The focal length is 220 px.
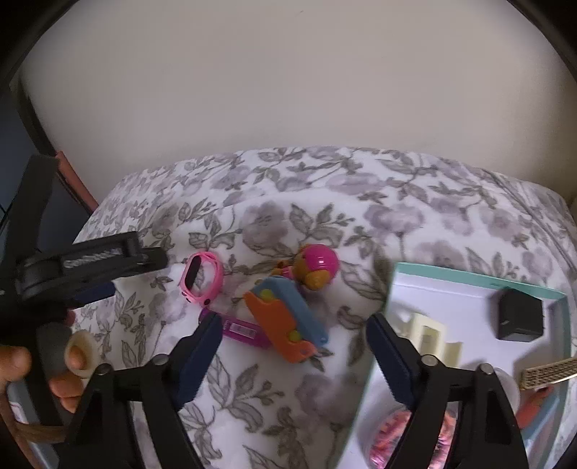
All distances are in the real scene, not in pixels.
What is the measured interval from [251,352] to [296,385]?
51 millimetres

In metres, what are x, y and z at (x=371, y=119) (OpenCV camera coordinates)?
(0.129, -0.220, 0.297)

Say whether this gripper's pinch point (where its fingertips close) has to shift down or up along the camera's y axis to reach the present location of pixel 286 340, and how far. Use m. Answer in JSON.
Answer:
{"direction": "down", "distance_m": 0.030}

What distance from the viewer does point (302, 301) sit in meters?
0.168

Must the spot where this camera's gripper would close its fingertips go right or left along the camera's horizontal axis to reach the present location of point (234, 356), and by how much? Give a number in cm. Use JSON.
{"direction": "left", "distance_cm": 5.6}

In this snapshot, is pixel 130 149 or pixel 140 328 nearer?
pixel 140 328

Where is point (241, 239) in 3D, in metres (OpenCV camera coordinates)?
(-0.063, -0.018, 0.265)

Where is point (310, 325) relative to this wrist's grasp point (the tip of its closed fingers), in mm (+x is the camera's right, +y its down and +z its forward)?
(12, 18, 35)

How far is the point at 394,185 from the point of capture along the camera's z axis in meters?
0.262

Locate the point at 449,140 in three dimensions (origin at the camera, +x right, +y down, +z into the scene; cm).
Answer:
(26.1, -19.0, 26.5)

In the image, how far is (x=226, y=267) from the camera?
24.9 centimetres

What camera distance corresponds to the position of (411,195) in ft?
0.807

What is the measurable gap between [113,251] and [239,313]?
5.49 inches

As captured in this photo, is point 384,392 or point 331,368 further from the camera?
point 331,368

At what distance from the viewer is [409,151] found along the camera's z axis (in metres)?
0.297

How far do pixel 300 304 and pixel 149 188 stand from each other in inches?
19.94

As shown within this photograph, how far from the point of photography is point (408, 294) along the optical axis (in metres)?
0.179

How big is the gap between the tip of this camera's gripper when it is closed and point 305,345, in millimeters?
46

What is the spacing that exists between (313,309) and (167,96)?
0.545 m

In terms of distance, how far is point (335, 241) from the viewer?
0.232 metres

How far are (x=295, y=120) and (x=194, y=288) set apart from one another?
0.321 metres

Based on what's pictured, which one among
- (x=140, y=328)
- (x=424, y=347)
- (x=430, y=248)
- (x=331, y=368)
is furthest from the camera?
(x=140, y=328)

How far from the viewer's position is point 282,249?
0.244 meters

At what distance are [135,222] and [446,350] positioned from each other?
21.04 inches

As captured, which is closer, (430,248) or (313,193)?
(430,248)

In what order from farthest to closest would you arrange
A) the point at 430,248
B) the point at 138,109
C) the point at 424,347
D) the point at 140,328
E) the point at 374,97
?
the point at 138,109
the point at 374,97
the point at 140,328
the point at 430,248
the point at 424,347

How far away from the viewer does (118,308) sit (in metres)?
0.255
